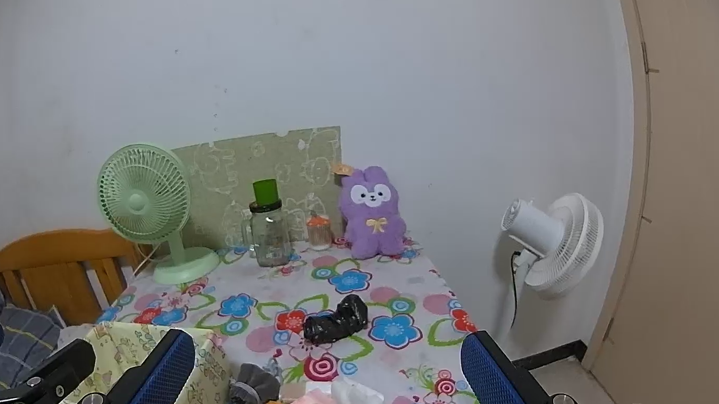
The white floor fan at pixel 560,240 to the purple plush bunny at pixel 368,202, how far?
Around 483 millimeters
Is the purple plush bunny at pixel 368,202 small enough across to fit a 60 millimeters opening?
Nope
